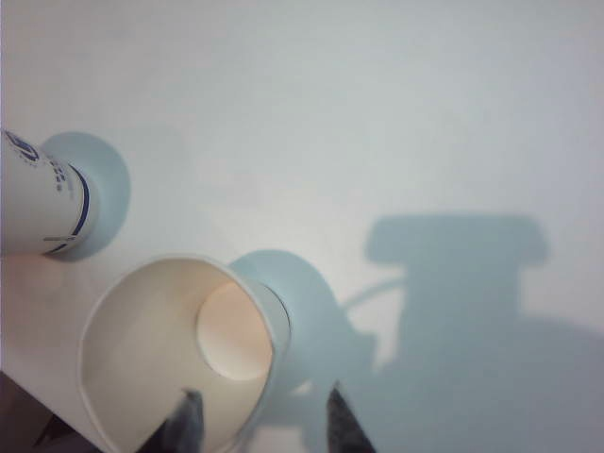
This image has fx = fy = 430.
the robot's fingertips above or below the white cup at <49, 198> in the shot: below
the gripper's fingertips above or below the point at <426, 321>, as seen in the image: below
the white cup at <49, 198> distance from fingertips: 6.4in
